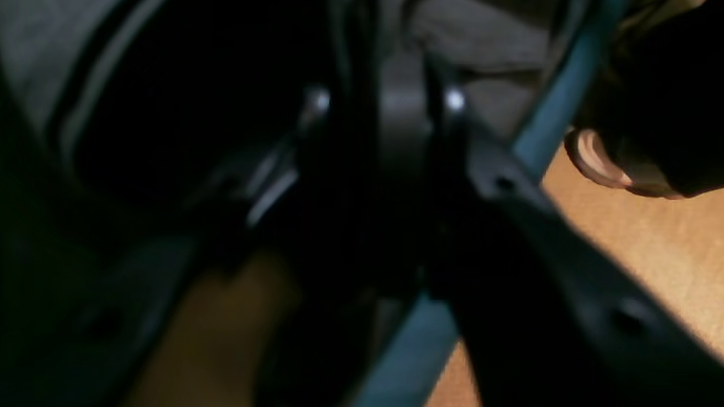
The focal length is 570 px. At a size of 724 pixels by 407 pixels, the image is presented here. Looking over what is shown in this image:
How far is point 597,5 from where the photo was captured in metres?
0.26

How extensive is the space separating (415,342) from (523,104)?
10.5cm

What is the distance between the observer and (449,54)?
224mm

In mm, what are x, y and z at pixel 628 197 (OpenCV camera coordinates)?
(522, -14, 1101)

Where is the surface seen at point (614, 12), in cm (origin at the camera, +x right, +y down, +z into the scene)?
(12.1, -9.2, 26.2)

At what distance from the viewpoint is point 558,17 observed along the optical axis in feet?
0.77

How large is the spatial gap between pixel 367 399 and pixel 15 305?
121 mm

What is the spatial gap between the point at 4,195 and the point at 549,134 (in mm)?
207

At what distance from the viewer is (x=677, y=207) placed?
1119mm

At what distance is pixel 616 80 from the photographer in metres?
1.09

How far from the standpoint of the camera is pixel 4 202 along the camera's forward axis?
0.609 ft

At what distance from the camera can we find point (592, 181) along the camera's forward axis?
42.94 inches

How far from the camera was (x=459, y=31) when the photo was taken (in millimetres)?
226

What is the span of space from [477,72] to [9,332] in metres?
0.18

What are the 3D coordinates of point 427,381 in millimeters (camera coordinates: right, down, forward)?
(25, 66, 221)

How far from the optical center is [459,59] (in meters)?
0.22

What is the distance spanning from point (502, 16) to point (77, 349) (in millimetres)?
209

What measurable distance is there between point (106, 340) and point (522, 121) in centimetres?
20.3
